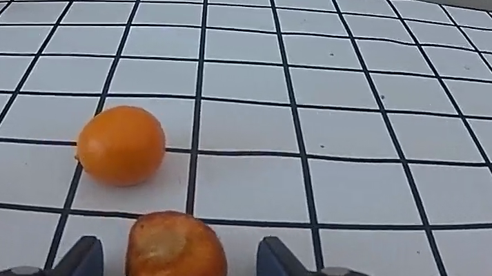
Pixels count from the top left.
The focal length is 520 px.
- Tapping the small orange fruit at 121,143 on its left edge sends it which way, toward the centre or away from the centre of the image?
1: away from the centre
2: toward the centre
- 2
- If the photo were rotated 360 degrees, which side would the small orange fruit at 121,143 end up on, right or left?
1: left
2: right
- 1
